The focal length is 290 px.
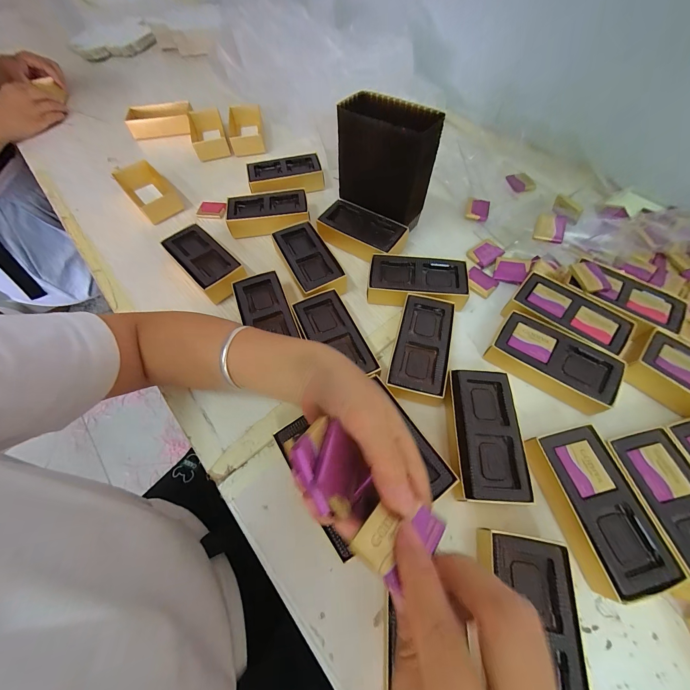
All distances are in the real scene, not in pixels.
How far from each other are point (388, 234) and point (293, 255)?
0.413 feet

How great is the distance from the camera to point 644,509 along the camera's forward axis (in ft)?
0.747

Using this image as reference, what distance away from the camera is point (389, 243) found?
37.2cm

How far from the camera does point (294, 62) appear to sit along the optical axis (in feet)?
1.829

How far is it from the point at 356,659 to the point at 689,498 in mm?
286

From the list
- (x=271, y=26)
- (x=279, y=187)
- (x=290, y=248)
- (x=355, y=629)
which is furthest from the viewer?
(x=271, y=26)

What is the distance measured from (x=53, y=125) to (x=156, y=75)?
310 millimetres

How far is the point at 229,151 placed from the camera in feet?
1.725

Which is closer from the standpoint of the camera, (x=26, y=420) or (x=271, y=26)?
(x=26, y=420)

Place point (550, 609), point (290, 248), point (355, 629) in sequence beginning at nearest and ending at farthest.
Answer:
1. point (550, 609)
2. point (355, 629)
3. point (290, 248)

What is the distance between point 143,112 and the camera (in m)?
0.565

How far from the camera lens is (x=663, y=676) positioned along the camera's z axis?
205mm

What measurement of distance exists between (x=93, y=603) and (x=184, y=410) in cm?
15.8

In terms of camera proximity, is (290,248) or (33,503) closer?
(33,503)

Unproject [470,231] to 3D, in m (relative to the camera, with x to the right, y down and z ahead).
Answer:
(0.177, -0.159, 0.409)

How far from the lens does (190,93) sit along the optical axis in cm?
72.6

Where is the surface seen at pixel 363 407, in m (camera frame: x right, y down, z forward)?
(0.011, 0.036, 0.167)

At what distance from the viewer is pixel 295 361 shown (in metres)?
0.218

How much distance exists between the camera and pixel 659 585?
20.4cm

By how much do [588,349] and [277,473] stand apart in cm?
32.7

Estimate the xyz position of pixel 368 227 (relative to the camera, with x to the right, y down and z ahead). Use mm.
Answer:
(32, -157, 389)

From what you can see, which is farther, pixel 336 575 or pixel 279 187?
pixel 279 187

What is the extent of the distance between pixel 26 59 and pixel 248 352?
98.0 centimetres
